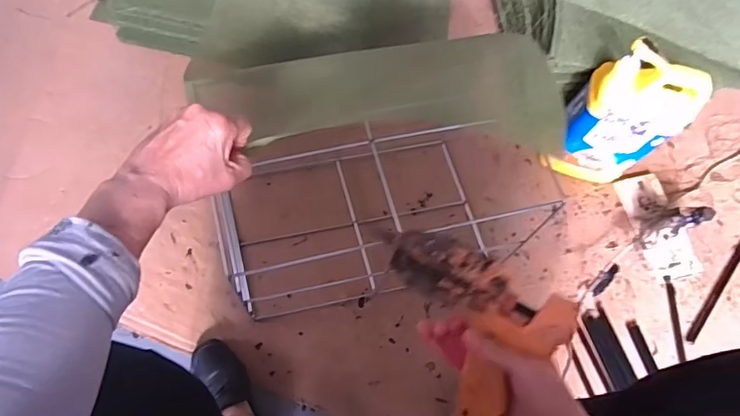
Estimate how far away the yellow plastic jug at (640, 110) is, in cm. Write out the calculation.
Opposite edges: (555, 171), (696, 68)
True span ≈ 28.1 cm
Apparent span = √((696 − 555)² + (171 − 68)²) = 175 px
Focal length ≈ 490 px
Distance from the camera = focal length × true span ÷ apparent span = 490 × 28.1 ÷ 175 = 78.7 cm
